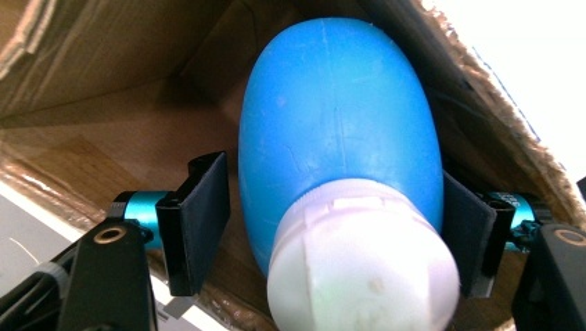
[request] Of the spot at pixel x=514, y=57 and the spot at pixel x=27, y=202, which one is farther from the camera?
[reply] spot at pixel x=514, y=57
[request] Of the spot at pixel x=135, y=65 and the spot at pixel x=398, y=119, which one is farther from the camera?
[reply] spot at pixel x=135, y=65
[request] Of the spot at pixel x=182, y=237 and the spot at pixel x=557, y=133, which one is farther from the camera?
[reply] spot at pixel x=557, y=133
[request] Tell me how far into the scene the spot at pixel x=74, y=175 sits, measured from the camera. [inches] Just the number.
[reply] 3.4
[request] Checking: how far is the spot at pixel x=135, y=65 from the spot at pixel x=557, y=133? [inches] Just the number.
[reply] 11.9
